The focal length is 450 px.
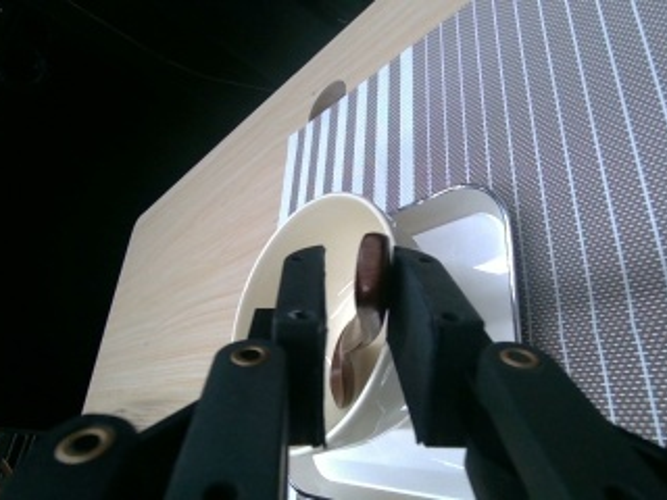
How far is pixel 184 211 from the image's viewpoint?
24.42 inches

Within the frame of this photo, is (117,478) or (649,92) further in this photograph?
(649,92)

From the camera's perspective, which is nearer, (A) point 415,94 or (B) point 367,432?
(B) point 367,432

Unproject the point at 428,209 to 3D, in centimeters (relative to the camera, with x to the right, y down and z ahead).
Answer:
(5.1, -2.2, 24.8)

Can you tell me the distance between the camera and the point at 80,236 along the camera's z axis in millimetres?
1259

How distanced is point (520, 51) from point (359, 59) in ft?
0.540

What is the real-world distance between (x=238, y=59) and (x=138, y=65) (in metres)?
0.338

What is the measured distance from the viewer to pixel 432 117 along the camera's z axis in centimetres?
29.1

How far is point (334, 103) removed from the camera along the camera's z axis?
1.297 ft

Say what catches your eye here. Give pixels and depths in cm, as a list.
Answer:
- handle [374,276]: 10.8 cm

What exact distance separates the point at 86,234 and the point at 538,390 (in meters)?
1.419

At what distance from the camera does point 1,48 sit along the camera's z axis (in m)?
1.217

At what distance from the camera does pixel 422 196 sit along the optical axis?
0.901 ft

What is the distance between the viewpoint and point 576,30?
23.0 centimetres

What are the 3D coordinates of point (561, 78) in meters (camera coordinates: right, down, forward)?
(0.112, -0.085, 0.228)

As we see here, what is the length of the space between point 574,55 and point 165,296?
19.59 inches

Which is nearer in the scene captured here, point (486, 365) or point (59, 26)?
point (486, 365)

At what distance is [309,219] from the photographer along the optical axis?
24.0 cm
